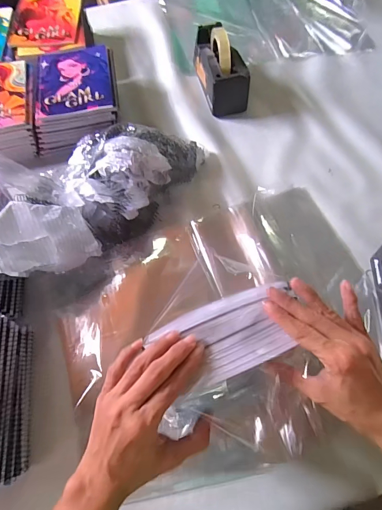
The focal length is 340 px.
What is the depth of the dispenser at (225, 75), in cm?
74.0
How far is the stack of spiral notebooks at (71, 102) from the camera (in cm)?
73.0
